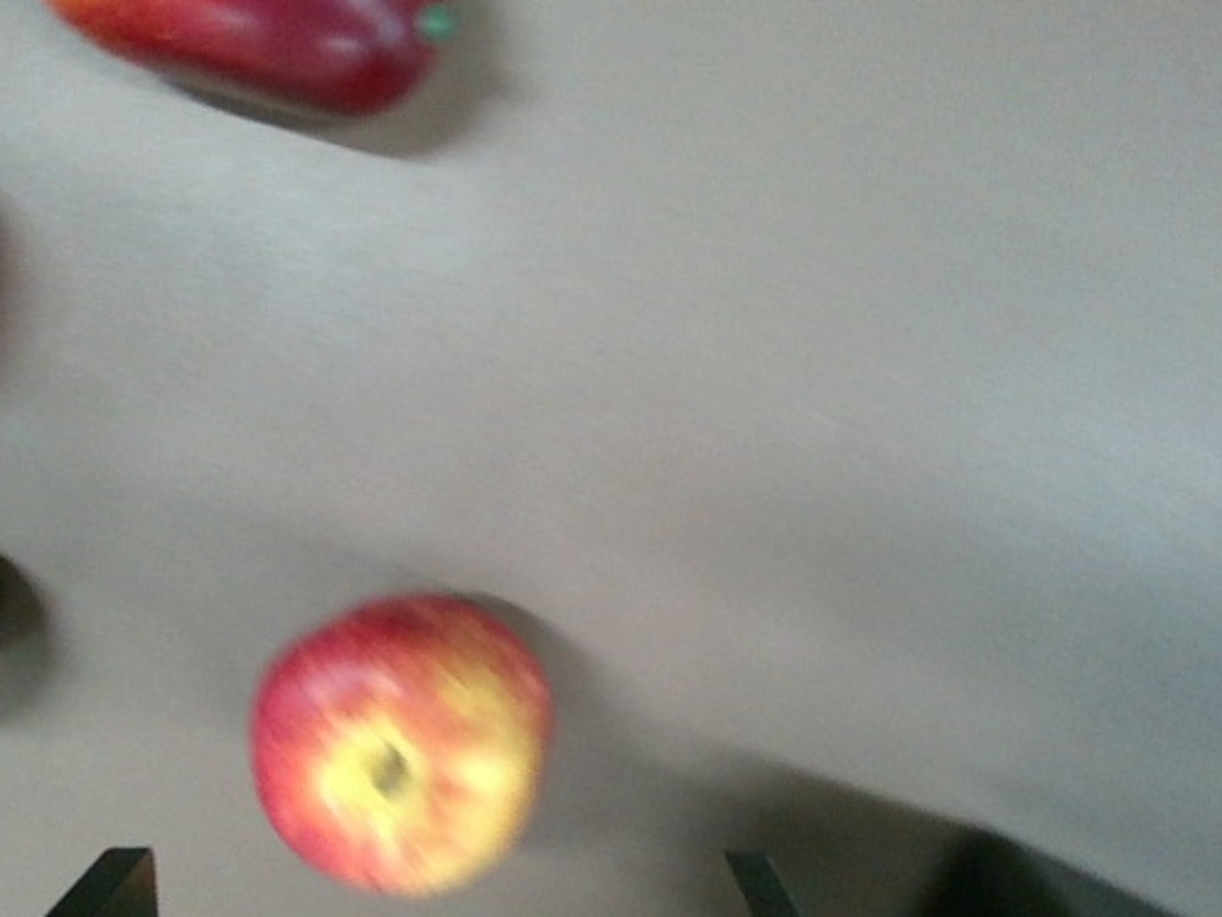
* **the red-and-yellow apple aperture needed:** 70mm.
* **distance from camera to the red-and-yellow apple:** 216mm.
